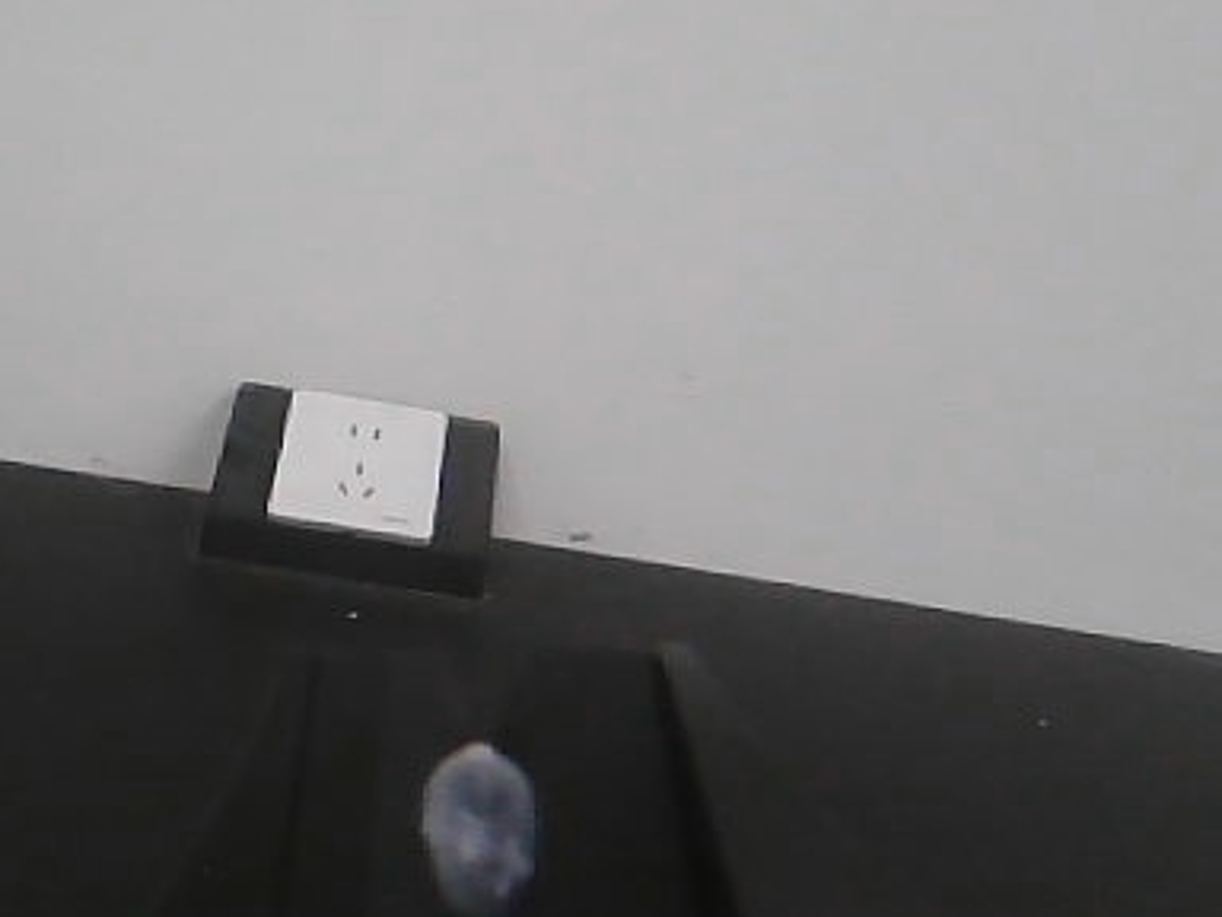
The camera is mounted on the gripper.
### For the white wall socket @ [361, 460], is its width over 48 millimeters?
yep

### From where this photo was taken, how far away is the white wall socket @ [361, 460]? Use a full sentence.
The white wall socket @ [361, 460] has a depth from the camera of 83.3 centimeters.

